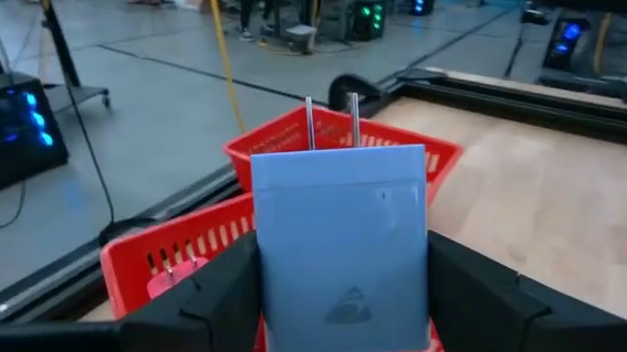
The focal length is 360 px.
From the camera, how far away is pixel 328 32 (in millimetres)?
4319

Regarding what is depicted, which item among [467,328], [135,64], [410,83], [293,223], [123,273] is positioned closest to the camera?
[467,328]

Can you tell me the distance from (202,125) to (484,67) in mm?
2554

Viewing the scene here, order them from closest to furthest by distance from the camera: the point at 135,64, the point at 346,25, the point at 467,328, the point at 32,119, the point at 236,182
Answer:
the point at 467,328, the point at 236,182, the point at 32,119, the point at 135,64, the point at 346,25

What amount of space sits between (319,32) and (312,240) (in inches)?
181.17

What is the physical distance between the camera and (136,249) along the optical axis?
0.619ft

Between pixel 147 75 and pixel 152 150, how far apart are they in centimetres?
158.2

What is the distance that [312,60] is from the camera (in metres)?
3.62

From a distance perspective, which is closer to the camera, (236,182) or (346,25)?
(236,182)

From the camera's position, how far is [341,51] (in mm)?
3877

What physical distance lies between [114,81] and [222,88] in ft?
3.38

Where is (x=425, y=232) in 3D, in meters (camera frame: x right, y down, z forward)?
(0.031, 0.015, 0.099)

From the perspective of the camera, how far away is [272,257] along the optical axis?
0.322ft

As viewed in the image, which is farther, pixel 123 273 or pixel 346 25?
pixel 346 25

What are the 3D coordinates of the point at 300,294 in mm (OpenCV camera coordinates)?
(-4, 32, 97)

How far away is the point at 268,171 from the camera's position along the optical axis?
0.326 ft

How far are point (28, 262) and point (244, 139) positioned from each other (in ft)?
5.16

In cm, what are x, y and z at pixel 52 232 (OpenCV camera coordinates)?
(-114.3, 24.7, 152.5)

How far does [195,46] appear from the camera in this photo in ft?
13.01

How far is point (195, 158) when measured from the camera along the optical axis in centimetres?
202.1

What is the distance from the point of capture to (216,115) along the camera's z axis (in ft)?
8.33

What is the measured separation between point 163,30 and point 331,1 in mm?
2047

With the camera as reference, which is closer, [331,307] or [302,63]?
[331,307]
